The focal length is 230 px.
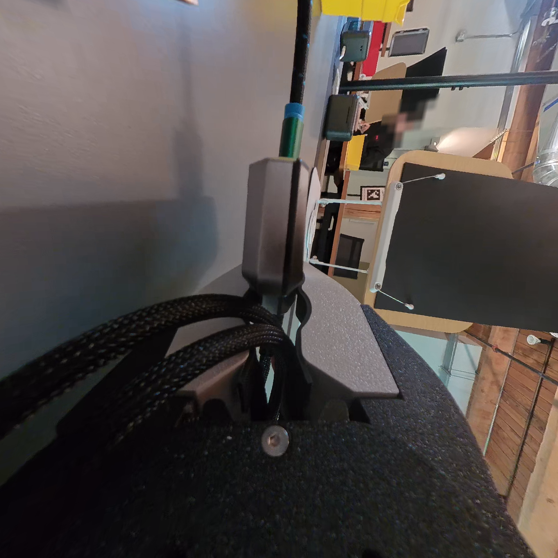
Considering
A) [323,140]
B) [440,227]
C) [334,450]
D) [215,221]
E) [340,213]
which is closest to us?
[334,450]

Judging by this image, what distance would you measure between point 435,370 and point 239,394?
5.416 m

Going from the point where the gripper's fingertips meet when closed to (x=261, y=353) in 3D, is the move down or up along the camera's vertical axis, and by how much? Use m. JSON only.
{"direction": "down", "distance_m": 0.038}

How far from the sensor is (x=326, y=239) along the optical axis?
1.802 meters

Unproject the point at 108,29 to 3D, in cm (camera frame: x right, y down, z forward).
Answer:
(-5.1, -7.5, 7.0)

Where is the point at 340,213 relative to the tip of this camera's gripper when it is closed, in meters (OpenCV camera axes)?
(0.435, -0.456, 1.513)

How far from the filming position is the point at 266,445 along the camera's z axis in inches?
1.99

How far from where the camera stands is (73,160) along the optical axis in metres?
0.068

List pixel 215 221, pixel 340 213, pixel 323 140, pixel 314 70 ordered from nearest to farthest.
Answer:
pixel 215 221
pixel 314 70
pixel 323 140
pixel 340 213

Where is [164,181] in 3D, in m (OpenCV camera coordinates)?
(-0.050, -0.042, 0.102)

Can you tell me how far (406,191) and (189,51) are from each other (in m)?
0.445

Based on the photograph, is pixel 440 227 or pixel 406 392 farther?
pixel 440 227

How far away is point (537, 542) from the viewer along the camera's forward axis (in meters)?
2.481

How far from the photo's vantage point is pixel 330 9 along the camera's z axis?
29.5 centimetres

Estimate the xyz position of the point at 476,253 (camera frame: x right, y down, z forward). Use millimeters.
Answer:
(392, -50, 465)

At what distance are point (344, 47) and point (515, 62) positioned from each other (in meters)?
5.544

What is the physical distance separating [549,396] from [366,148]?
3613 mm

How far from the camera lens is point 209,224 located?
5.57 inches

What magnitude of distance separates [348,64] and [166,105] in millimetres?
2479

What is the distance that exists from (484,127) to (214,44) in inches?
222.01

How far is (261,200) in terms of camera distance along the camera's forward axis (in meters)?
0.065

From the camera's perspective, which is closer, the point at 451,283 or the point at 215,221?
the point at 215,221

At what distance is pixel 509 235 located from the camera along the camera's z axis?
1.515 ft

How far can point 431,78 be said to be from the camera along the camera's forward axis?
1.225 metres

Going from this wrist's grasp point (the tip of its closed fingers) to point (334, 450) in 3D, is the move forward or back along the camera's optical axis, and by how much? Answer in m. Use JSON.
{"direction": "back", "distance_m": 0.096}

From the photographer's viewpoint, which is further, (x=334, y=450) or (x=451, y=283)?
(x=451, y=283)

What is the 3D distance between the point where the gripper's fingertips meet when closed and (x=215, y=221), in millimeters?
48
